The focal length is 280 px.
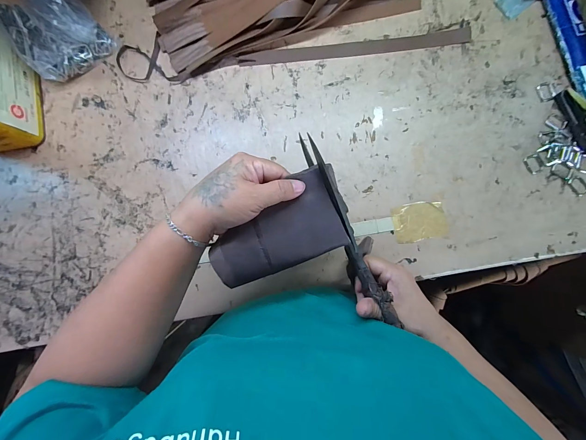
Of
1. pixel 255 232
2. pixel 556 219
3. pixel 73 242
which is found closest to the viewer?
pixel 255 232

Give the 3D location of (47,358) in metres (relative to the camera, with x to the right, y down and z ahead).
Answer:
(-0.200, 0.113, 0.224)

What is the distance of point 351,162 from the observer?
1.291 feet

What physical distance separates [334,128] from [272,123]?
90 millimetres

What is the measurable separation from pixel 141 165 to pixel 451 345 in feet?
1.504

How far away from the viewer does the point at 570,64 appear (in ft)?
1.257

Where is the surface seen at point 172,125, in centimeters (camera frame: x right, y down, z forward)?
(-17.9, -14.0, 40.9)

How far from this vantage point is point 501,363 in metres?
1.026

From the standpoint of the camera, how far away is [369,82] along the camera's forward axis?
400mm

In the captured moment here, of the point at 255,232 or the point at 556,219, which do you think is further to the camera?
the point at 556,219

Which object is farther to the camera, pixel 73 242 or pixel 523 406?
pixel 73 242

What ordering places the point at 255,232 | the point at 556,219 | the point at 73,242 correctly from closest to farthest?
the point at 255,232 < the point at 556,219 < the point at 73,242

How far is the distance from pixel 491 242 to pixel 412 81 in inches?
9.90

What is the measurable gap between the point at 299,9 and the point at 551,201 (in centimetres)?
43.2

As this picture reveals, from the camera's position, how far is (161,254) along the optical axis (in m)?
0.232

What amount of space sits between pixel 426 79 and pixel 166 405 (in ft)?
1.562

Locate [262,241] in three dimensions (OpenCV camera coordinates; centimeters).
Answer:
(-2.9, 2.1, 26.3)

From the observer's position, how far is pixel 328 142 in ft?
1.297

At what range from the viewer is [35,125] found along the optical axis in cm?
40.0

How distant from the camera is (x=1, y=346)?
39.9cm

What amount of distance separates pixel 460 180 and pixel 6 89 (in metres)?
0.626

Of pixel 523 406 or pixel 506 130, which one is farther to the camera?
pixel 506 130

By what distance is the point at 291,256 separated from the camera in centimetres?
27.2
